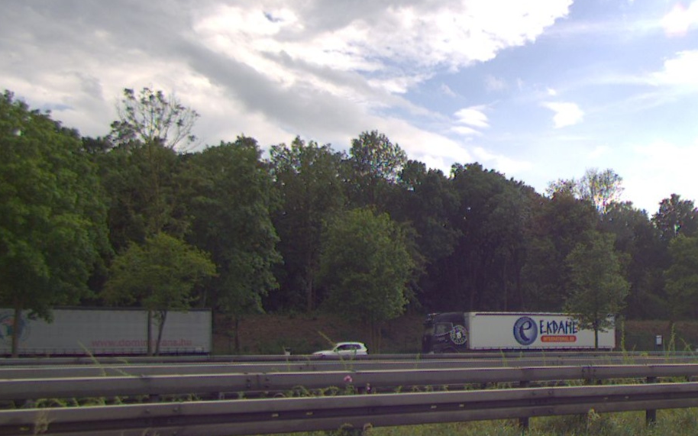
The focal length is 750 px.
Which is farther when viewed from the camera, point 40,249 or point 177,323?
point 177,323

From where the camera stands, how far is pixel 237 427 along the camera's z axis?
675cm

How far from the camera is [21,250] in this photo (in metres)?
33.3

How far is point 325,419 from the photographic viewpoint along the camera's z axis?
704 cm

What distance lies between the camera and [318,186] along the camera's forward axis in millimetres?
73686

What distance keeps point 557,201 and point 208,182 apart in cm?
3085

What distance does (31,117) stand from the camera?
1376 inches

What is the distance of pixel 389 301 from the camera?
40.7m

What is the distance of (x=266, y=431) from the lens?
7.62 m

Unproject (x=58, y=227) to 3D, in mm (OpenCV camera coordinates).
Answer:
(-11701, 511, 33196)

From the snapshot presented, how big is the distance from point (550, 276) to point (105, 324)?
36946 millimetres

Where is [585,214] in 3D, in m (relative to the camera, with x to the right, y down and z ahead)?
(21.73, -0.54, 67.51)

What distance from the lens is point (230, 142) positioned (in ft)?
237

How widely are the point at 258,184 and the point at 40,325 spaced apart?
2140 centimetres

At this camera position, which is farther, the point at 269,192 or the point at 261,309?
the point at 261,309

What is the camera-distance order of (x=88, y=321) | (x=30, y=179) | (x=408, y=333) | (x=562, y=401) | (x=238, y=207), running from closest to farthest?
(x=562, y=401) < (x=30, y=179) < (x=88, y=321) < (x=238, y=207) < (x=408, y=333)

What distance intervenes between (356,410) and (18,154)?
29.8 metres

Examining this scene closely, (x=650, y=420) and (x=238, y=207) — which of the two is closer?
(x=650, y=420)

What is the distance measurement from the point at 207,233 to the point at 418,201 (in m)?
21.1

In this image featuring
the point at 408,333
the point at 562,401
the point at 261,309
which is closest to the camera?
the point at 562,401

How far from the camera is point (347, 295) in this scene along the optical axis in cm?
4104

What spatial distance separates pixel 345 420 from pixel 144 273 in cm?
2870

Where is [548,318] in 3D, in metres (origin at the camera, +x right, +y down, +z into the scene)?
(16.52, 7.89, 60.34)
